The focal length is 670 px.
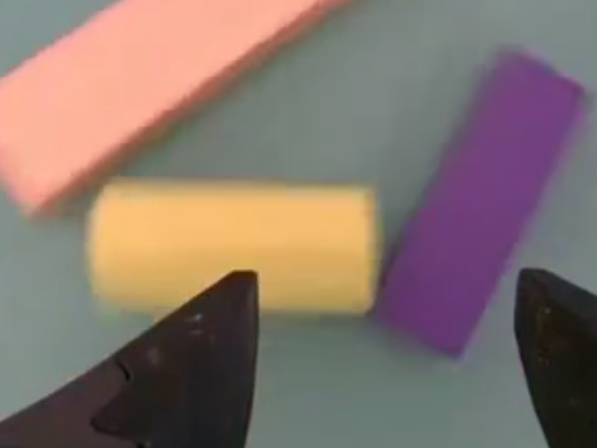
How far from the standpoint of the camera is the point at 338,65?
17.6cm

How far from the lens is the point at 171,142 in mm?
171

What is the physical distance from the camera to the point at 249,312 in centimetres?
9.4

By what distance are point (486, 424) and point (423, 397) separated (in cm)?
1.7

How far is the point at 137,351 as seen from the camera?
0.077 meters

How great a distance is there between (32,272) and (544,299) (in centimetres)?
12.3

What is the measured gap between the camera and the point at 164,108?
15.7 centimetres

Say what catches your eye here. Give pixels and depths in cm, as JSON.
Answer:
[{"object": "yellow-green block", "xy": [233, 245], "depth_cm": 13.9}, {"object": "purple bar", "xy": [484, 198], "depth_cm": 15.8}, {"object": "salmon-pink bar", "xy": [200, 23], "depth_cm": 15.9}]

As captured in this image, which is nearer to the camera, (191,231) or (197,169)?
(191,231)

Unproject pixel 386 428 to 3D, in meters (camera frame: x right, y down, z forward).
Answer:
(0.022, 0.050, 0.166)

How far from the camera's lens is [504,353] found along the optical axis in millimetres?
169

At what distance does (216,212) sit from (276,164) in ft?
0.113

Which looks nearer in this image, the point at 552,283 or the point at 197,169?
the point at 552,283

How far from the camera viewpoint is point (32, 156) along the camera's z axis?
0.155 meters

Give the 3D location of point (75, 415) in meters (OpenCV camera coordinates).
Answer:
(-0.020, 0.017, 0.063)

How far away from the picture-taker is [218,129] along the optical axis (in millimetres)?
172

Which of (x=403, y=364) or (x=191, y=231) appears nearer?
(x=191, y=231)

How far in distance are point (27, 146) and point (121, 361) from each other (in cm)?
9.7
